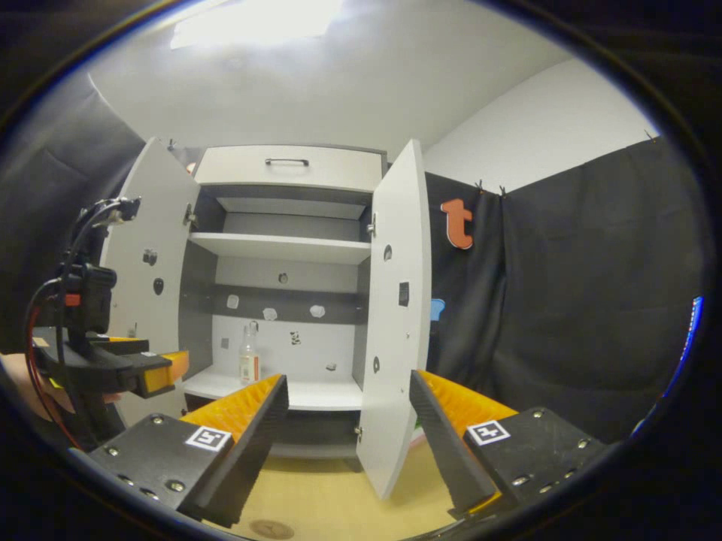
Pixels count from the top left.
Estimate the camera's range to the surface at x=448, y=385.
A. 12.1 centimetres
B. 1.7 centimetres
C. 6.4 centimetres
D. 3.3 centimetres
A. 12.1 centimetres
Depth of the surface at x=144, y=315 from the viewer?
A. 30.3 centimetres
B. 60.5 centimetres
A. 30.3 centimetres
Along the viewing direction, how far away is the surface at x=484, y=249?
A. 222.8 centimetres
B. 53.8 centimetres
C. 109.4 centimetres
C. 109.4 centimetres
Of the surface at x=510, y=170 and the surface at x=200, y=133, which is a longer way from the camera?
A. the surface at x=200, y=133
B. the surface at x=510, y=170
A. the surface at x=200, y=133
